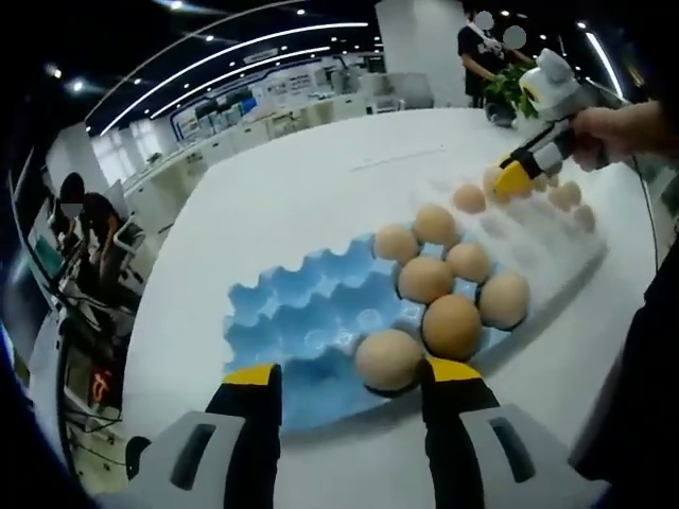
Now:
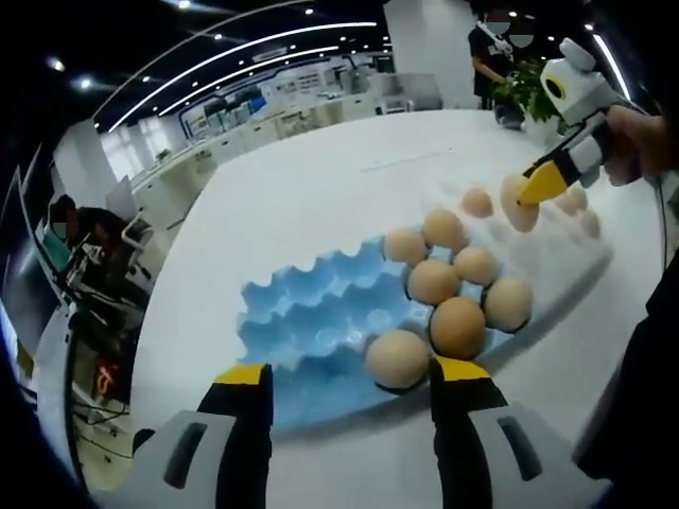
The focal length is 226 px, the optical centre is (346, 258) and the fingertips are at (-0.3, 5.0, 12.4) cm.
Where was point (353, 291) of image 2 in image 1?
[342, 290]
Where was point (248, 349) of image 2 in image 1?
[236, 353]
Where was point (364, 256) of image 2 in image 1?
[353, 254]
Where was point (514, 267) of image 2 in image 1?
[508, 264]
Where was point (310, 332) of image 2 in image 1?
[298, 334]
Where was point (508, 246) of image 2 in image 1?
[502, 242]
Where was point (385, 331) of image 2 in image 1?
[376, 331]
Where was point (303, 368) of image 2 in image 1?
[292, 371]
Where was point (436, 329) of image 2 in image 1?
[429, 328]
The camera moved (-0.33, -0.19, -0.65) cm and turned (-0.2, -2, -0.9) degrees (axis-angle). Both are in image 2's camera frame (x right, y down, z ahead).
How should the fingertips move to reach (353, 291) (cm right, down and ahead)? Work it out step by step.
Match in image 1: (342, 290)
Lens distortion: small
With the camera's turn undone = (342, 290) rotated by (0.2, 2, 0.9) degrees = (349, 289)
Disparity in x = 349 - 353 = -4 px, too small to triangulate
Depth by eye: about 18.1 cm
Right of the camera = (x - centre x) * depth / focal length = (353 - 346) * 18.1 / 226 = 0.6 cm
Down from the camera = (y - centre y) * depth / focal length = (291 - 258) * 18.1 / 226 = 2.6 cm
Offset = (right, down, depth) - fingertips = (0.6, 2.6, 18.1) - (-0.3, 5.0, 12.4) = (0.9, -2.4, 5.7) cm
Would closing now pinch that exact spot? no
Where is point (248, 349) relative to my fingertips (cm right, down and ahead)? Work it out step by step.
Match in image 1: (236, 353)
Lens distortion: too large to triangulate
Depth by eye: about 17.1 cm
Right of the camera: about -8.5 cm
Down from the camera: about 7.9 cm
Offset = (right, down, depth) - fingertips = (-8.5, 7.9, 17.1) - (-0.3, 5.0, 12.4) = (-8.2, 2.9, 4.7) cm
Would closing now pinch that exact spot? no
